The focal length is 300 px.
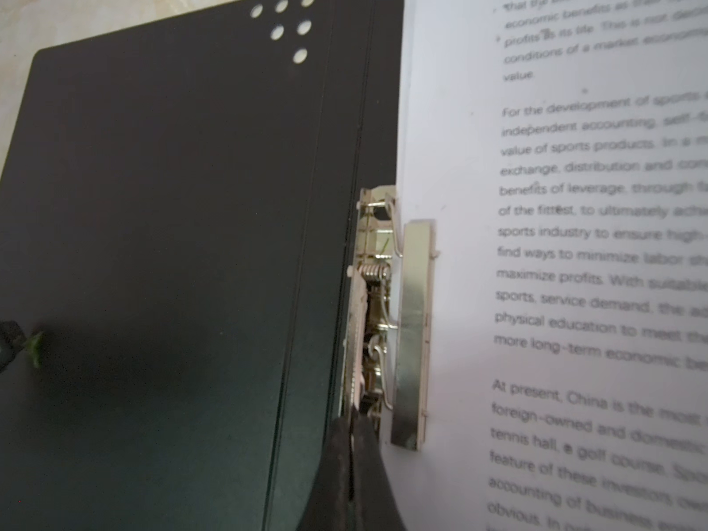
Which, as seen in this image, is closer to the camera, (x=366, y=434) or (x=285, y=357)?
(x=366, y=434)

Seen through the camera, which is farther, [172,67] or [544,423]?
[172,67]

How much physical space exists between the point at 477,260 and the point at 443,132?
0.04 m

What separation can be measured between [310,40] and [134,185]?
0.11 meters

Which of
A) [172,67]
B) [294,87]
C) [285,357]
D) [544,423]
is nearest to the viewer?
[544,423]

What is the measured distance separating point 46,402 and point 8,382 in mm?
32

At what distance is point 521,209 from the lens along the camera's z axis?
94 millimetres

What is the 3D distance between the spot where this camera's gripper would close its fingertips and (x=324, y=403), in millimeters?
15

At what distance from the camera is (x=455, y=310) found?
96 millimetres

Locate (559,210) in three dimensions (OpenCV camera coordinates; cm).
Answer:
(6.2, -1.6, 9.1)

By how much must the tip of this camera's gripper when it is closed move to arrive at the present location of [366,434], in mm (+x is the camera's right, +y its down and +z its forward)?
(6, -6, -9)

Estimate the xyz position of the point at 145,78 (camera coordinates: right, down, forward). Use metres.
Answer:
(-0.115, -0.097, 0.163)

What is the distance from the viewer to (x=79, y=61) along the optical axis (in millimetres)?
184

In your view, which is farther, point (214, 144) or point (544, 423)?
point (214, 144)

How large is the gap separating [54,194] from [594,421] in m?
0.27

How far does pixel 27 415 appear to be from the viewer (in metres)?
0.14

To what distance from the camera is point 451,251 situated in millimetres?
99

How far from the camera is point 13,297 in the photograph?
0.16 m

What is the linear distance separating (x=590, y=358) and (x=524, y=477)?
3.6cm

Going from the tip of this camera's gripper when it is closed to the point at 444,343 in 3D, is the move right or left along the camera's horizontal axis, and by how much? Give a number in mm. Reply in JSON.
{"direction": "right", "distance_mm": 31}

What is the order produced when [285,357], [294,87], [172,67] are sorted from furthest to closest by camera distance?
1. [172,67]
2. [294,87]
3. [285,357]

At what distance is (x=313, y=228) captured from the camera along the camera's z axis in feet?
0.39

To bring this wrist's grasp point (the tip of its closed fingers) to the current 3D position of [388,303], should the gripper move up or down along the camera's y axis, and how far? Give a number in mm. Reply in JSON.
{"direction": "up", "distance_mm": 39}

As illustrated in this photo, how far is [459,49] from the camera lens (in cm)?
11.4

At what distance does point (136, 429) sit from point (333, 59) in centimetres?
17.3

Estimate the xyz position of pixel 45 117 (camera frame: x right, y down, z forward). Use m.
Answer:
(-0.193, -0.087, 0.183)

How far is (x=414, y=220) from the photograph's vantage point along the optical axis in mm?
104
